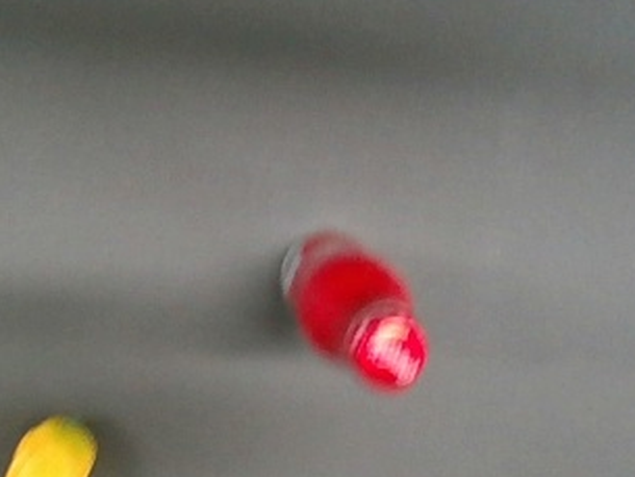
[INFO] the spot at pixel [238, 223] camera distance (cm): 46
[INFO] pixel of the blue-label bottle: Blue-label bottle not visible
[INFO] distance camera to the bottle (cm): 32
